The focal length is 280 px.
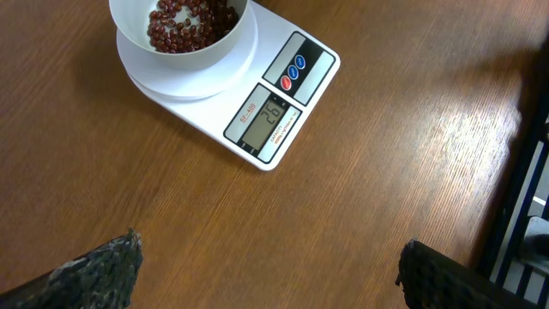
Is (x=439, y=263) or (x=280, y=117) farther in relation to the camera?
(x=280, y=117)

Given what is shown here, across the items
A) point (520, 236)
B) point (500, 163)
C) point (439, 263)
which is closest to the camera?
point (439, 263)

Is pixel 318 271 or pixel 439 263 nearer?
pixel 439 263

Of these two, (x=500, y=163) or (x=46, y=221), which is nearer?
(x=46, y=221)

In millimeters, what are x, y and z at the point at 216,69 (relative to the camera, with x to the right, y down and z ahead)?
(-58, -84, 274)

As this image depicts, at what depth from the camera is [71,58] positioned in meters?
0.32

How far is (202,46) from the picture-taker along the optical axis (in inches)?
10.68

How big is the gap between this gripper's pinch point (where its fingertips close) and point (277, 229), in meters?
0.19

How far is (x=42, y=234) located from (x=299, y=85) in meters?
0.30

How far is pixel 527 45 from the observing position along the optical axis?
1.090 feet

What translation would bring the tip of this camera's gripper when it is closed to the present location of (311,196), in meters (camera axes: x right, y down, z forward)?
(0.039, 0.009, 0.195)

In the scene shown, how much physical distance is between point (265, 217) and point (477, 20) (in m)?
0.35

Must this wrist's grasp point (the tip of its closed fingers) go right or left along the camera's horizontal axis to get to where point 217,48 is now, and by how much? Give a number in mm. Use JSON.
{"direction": "left", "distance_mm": 49}

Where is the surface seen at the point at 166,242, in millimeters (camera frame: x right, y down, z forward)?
(-108, 87, 277)

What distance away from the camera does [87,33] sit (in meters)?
0.32

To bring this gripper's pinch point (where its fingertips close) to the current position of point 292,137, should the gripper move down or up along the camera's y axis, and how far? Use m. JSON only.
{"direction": "up", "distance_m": 0.052}

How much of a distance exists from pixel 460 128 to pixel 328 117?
0.15 m

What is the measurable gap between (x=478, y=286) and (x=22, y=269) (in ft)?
1.20

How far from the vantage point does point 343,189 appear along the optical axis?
292mm

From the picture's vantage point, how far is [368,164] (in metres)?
0.30

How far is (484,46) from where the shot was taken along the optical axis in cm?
33.1

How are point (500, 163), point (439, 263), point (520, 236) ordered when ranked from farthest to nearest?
point (500, 163) → point (520, 236) → point (439, 263)

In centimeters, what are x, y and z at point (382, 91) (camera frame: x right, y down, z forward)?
(12.1, -7.2, 31.6)

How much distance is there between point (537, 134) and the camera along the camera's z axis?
29.6 cm

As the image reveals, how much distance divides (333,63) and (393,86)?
0.08 meters

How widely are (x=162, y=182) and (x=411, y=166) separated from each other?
0.27m

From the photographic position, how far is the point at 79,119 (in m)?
0.30
